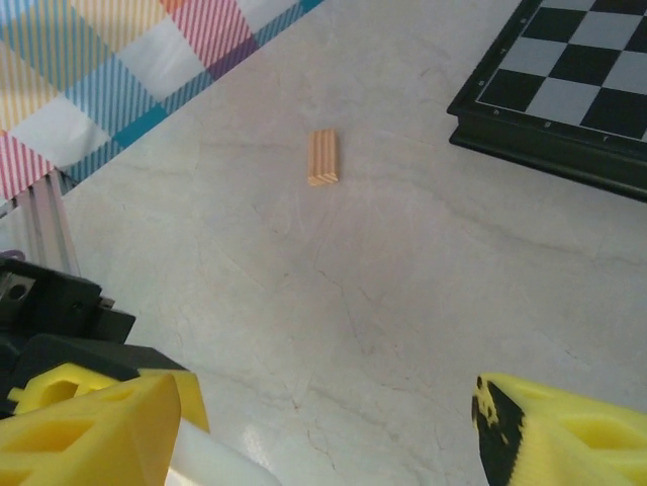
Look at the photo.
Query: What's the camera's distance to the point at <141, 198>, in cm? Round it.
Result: 48 cm
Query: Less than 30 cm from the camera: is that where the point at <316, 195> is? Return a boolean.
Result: false
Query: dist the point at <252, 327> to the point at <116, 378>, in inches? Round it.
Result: 9 in
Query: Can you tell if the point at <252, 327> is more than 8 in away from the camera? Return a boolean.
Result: true
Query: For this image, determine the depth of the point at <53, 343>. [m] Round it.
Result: 0.13 m
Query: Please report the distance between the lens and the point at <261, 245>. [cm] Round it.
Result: 39 cm
